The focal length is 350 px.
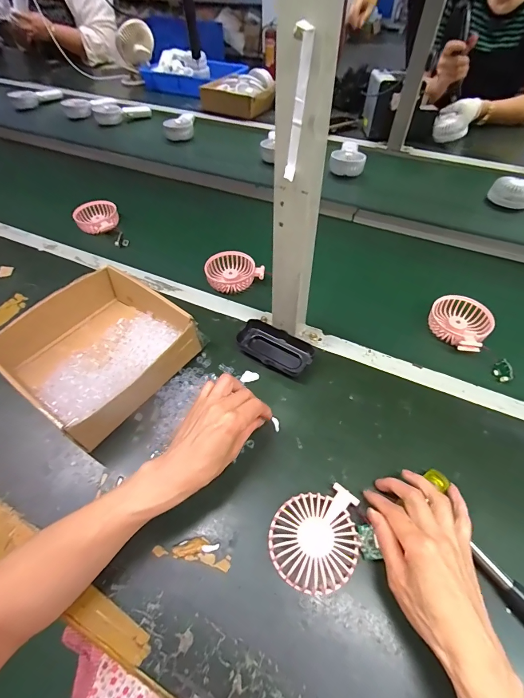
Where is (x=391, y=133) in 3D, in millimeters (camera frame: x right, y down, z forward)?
(352, -588, 939)

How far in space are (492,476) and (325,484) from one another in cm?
18.7

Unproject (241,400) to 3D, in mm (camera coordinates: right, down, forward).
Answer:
(-22, 56, 372)

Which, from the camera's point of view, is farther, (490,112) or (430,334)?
(490,112)

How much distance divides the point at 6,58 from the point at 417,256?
8.409ft

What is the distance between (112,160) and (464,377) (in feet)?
4.50

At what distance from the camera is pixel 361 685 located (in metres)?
0.30

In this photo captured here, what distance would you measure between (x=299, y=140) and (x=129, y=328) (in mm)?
352

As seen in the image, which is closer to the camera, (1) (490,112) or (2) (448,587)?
(2) (448,587)

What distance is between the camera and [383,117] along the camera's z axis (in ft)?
3.15

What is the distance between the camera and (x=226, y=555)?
0.35 meters

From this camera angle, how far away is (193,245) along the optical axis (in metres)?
1.67

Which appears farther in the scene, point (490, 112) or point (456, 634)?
point (490, 112)

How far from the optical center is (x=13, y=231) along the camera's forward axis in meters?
0.75

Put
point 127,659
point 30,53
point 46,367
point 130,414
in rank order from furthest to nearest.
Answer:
point 30,53 > point 46,367 > point 130,414 > point 127,659

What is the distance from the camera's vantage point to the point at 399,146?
953 millimetres

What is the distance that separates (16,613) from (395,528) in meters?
0.33

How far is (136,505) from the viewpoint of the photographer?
0.32 meters

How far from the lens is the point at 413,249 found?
74.3cm

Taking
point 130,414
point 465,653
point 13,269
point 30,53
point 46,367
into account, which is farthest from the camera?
point 30,53

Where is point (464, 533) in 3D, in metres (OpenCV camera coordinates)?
(0.191, 0.174, 0.328)

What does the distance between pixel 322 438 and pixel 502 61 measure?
1317mm

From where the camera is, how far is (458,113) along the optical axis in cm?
99.8
